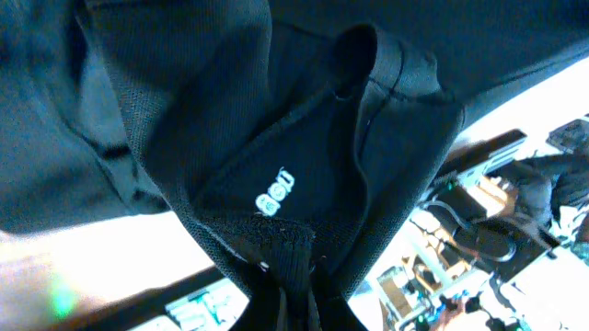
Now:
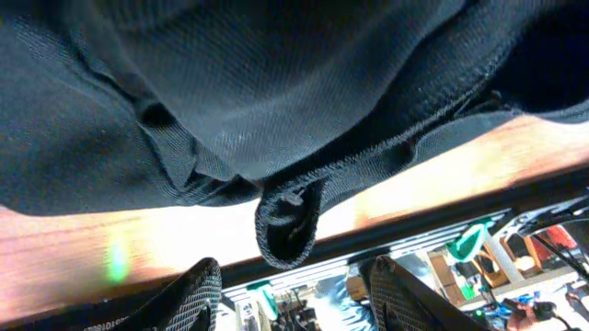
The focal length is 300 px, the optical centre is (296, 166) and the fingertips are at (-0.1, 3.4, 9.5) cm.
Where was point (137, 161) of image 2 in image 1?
[96, 186]
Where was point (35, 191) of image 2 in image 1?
[20, 215]
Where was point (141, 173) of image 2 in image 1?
[99, 194]
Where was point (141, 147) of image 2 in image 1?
[98, 176]
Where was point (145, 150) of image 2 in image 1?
[102, 177]
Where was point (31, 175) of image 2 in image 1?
[19, 202]
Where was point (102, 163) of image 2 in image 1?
[71, 189]
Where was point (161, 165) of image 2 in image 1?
[113, 187]
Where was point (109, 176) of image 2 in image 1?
[76, 198]
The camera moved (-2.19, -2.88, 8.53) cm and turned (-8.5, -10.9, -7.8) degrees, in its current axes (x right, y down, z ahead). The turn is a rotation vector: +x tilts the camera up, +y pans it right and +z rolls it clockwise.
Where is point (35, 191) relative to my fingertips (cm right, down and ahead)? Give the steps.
Match in image 1: (20, 215)
Lens distortion: small
With the camera's turn undone = (20, 215) rotated by (8.5, 10.9, 7.8) degrees = (111, 138)
Disparity in x = 111 - 35 = 76 px
Pixels from centre = 111 - 296 = -185 px
Depth = (focal length * move right - pixels from centre * move ahead) / disparity = (300 * (-2.19) - (-185) * 8.53) / 76 = (-657 - (-1578.05)) / 76 = 921.05 / 76 = 12.1 cm
Right of the camera ≈ -10.7 cm
Down from the camera ≈ 1.0 cm
From the fingertips = (right, down, depth) - fingertips = (-10.7, 1.0, 12.1) - (-0.1, 3.4, 9.5) = (-10.6, -2.4, 2.6) cm
Between the fingers? no
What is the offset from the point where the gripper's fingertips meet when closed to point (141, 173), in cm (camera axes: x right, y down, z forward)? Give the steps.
Match in image 1: (99, 194)
Lens distortion: small
With the camera's turn undone = (99, 194) rotated by (8.5, 10.9, 7.8) degrees = (173, 128)
Disparity in y = 128 - 173 = -45 px
Pixels from centre = 128 - 166 = -38 px
Depth = (focal length * move down - pixels from centre * move ahead) / disparity = (300 * (-2.88) - (-38) * 8.53) / (-45) = (-864 - (-324.14)) / (-45) = -539.86 / (-45) = 12.0 cm
Right of the camera = (x - centre x) * depth / focal length = (141 - 296) * 12.0 / 300 = -6.2 cm
Down from the camera = (y - centre y) * depth / focal length = (173 - 166) * 12.0 / 300 = 0.3 cm
From the fingertips = (right, down, depth) - fingertips = (-6.2, 0.3, 12.0) - (-0.1, 3.4, 9.5) = (-6.1, -3.1, 2.5) cm
Between the fingers? no
